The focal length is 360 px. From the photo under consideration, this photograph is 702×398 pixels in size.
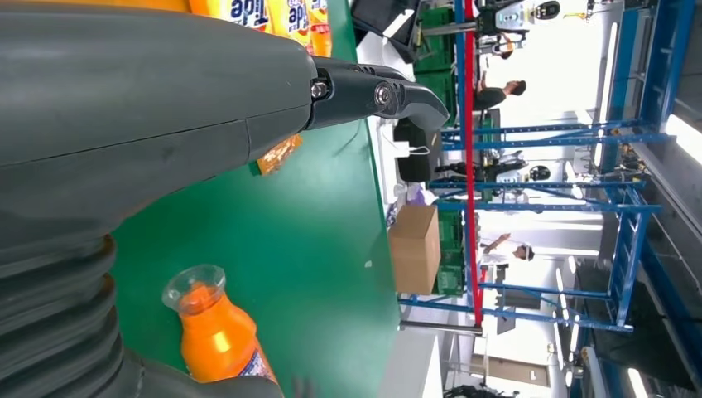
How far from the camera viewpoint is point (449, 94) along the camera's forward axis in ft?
7.653

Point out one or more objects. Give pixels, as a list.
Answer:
- bottle (218, 331)
